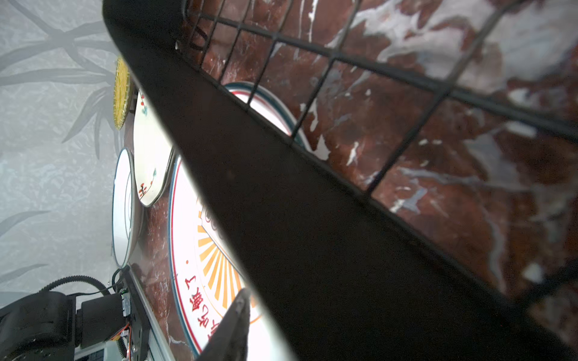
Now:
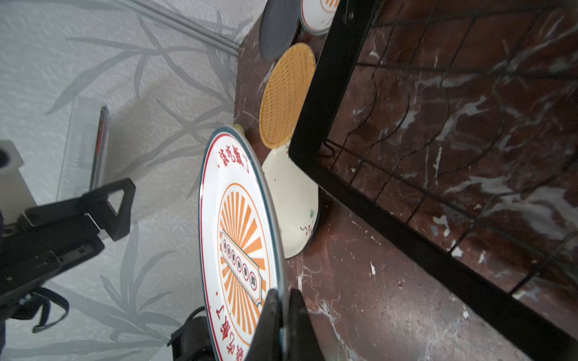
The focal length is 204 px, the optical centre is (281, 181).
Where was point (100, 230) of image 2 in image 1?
out of view
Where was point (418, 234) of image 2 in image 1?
[259, 117]
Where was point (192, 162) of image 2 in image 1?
[70, 93]
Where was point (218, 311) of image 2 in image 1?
moved
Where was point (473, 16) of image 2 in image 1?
out of view
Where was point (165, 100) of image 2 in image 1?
out of view
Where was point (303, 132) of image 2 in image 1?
out of view
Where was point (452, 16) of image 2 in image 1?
out of view
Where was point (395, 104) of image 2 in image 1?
out of view
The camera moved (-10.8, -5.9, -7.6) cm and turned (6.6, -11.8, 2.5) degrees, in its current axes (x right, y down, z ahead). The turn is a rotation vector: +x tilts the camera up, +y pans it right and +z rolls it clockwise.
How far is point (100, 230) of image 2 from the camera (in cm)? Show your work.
Match in image 1: out of view, so can't triangulate
Depth ≈ 25.2 cm
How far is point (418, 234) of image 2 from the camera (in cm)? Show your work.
Match in image 1: (259, 117)
Lens distortion: small
Corrected for the turn = (259, 117) rotated by (-6.6, 11.8, -2.5) degrees = (299, 142)
Shift in x = 299 - 418 = -119 px
Pixels from centre = 299 - 281 = 18 px
Depth = (focal length * move right - pixels from centre * move ahead) / shift = (204 * (-10.8) - 18 * (-7.6)) / (-119) = (-2203.2 - (-136.8)) / (-119) = -2066.4 / (-119) = 17.4 cm
